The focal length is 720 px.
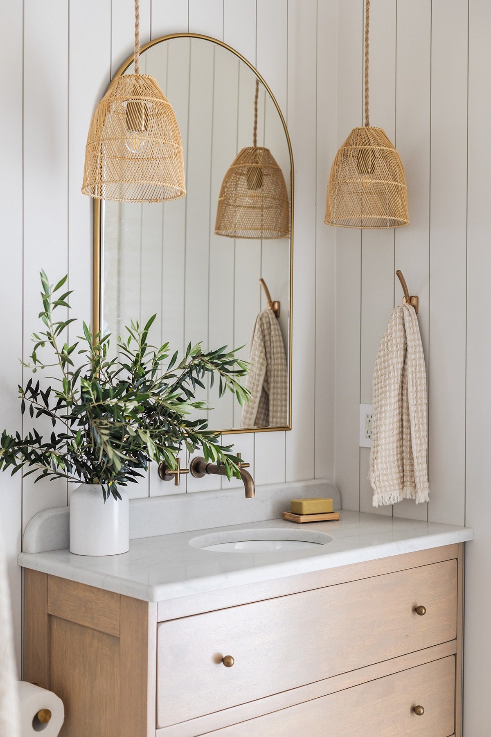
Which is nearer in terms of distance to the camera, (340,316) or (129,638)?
(129,638)

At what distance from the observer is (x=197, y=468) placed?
184 centimetres

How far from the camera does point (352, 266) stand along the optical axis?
2.19m

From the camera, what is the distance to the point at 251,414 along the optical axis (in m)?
2.00

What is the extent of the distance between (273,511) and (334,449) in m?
0.34

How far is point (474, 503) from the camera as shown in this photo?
186 cm

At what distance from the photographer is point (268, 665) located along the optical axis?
1.42m

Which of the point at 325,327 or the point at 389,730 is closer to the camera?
the point at 389,730

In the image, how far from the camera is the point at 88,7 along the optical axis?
1.68 m

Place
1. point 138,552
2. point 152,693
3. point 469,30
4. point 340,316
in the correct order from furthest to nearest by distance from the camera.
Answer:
point 340,316 → point 469,30 → point 138,552 → point 152,693

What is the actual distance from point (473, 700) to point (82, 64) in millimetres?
1842

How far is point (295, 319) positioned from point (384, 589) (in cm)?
83

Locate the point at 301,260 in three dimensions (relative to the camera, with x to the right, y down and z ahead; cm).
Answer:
(17, -32, 215)

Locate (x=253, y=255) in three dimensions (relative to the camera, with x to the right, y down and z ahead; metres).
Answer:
(0.02, -0.31, 2.00)

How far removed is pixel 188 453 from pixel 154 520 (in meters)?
0.20

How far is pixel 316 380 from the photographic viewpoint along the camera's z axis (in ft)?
7.20

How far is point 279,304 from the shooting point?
2.08 meters

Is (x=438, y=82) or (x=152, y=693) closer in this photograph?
(x=152, y=693)

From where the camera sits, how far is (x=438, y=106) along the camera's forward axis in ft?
6.41

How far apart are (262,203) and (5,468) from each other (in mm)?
1028

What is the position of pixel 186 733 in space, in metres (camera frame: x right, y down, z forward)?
(-0.11, 0.66, 1.29)

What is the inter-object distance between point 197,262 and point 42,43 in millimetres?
617

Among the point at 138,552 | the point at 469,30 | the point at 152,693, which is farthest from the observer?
the point at 469,30
